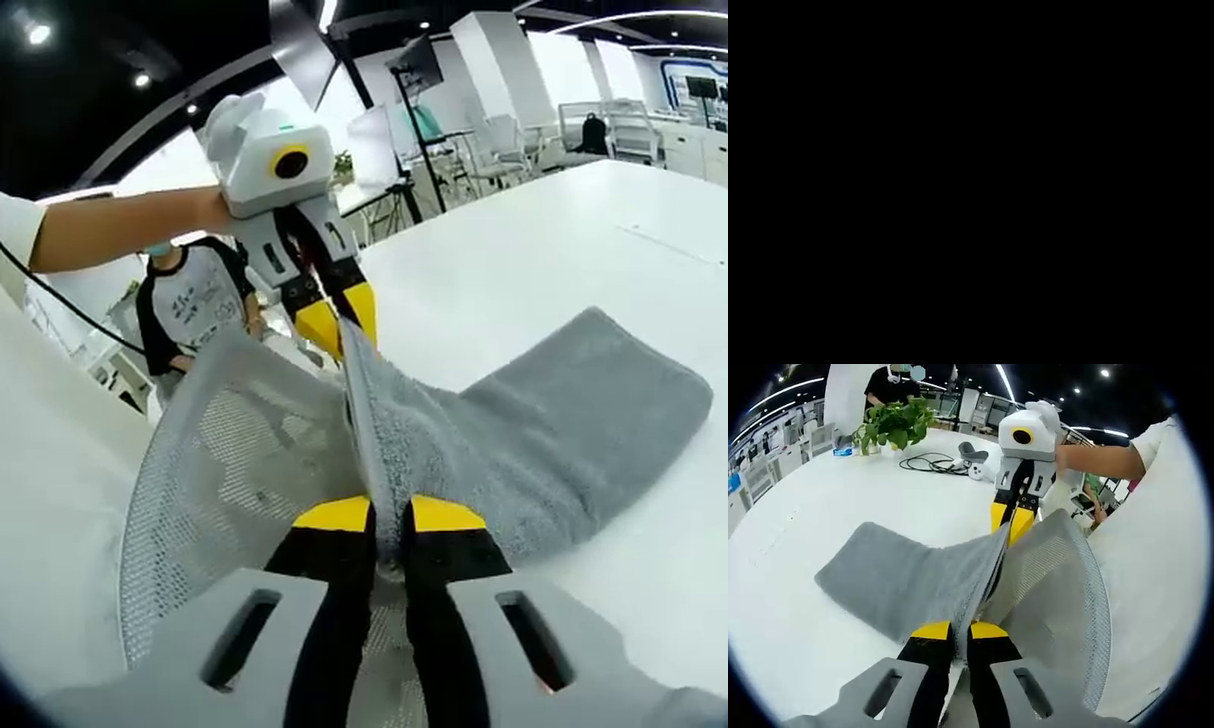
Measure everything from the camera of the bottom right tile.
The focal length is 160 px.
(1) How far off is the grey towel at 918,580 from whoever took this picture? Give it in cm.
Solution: The camera is 27.5 cm from the grey towel at 918,580.
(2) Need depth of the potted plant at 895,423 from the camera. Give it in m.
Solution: 0.458 m, roughly.
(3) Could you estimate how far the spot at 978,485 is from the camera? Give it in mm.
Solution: Close to 573 mm.
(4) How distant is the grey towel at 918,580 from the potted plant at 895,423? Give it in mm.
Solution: Somewhere around 627 mm.
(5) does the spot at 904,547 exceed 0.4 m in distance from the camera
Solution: no
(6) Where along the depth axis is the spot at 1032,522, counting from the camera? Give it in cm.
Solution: Roughly 18.3 cm.
